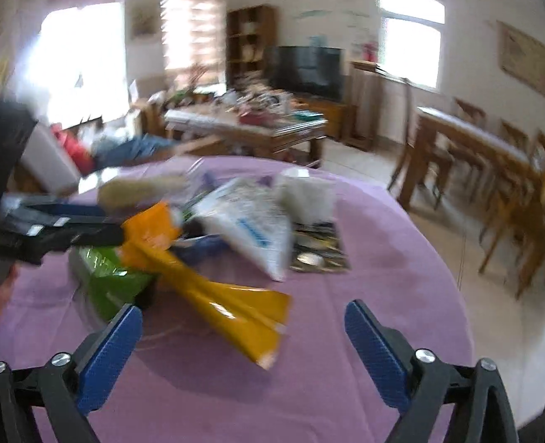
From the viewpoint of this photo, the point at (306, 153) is 2348mm away.
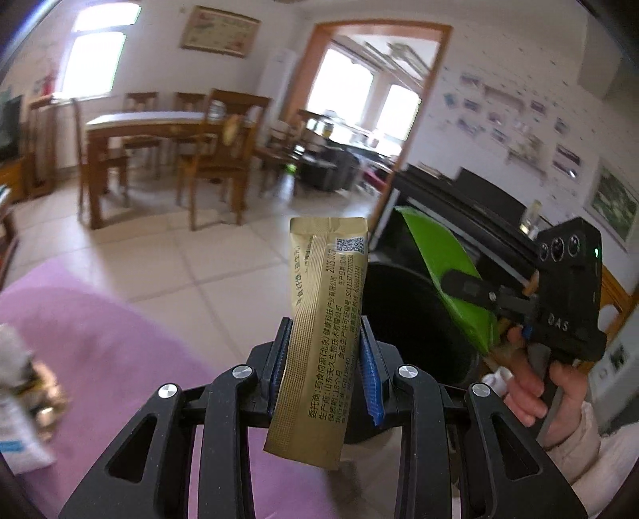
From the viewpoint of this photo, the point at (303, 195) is 2754mm away.
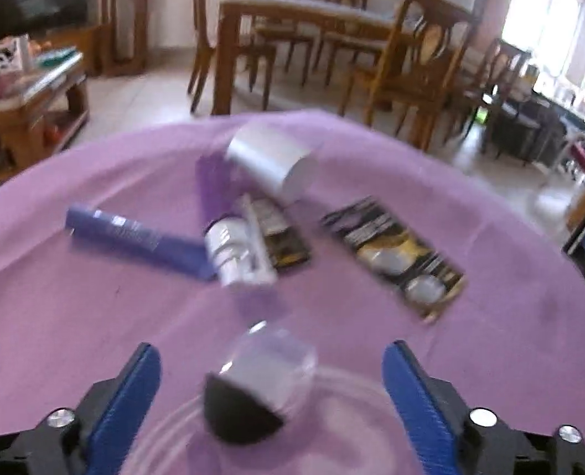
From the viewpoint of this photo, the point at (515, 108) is 2122mm away.
